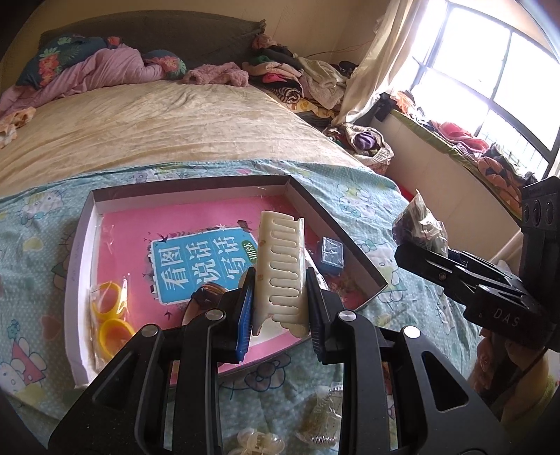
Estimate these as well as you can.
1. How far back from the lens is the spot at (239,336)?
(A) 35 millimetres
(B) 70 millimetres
(B)
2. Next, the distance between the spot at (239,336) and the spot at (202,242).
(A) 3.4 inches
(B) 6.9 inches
(B)
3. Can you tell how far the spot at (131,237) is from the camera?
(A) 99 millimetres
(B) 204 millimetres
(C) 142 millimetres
(B)
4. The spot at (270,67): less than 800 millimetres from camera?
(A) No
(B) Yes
(A)
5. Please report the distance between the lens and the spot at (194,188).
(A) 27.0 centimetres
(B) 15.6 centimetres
(A)
